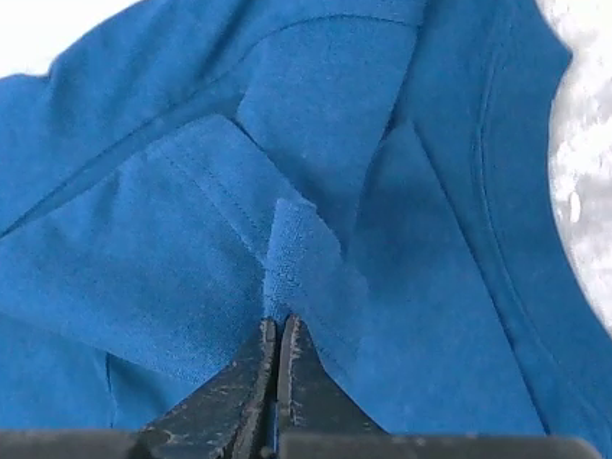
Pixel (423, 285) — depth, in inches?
Roughly 8.7 inches.
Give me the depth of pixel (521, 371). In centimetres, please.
22.5 centimetres from the camera.
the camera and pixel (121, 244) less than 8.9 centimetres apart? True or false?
False.
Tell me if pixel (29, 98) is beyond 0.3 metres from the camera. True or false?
False.
